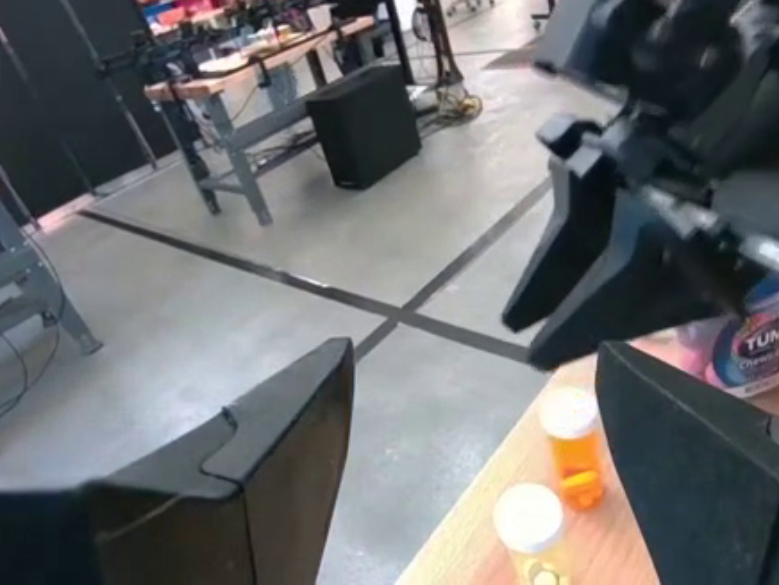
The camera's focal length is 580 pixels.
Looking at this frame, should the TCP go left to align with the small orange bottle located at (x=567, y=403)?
No

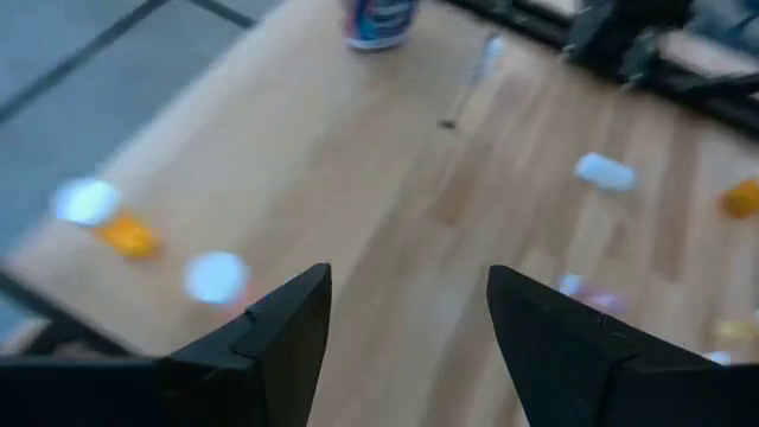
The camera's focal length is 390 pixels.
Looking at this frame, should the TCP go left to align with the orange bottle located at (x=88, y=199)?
Yes

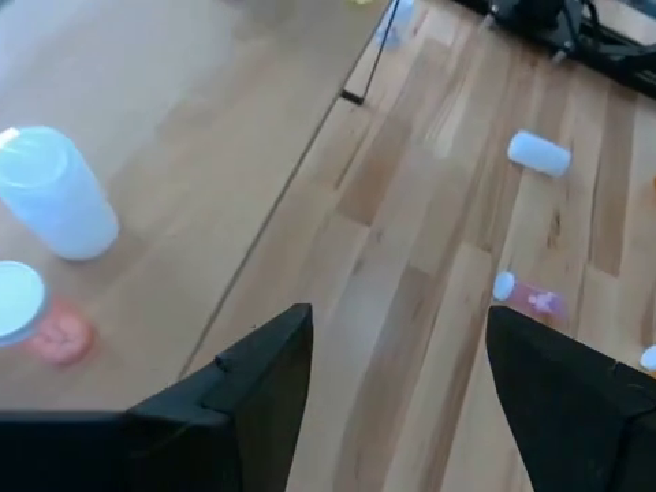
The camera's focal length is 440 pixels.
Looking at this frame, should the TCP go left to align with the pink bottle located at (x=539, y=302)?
No

